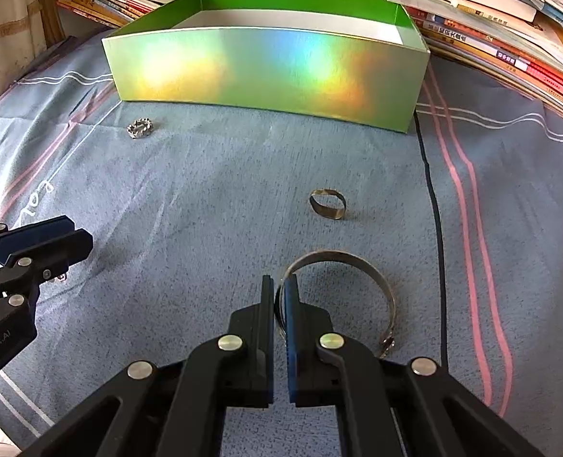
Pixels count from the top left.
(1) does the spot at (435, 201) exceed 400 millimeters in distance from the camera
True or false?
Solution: False.
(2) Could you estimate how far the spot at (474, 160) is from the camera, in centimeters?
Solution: 18.8 centimeters.
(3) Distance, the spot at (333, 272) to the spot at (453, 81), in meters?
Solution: About 0.286 meters.
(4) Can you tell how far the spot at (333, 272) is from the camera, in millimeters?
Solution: Approximately 148 millimeters.
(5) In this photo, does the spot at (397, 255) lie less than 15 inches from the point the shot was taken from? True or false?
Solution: True.
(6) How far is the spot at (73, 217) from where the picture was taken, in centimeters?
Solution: Approximately 16.9 centimeters.
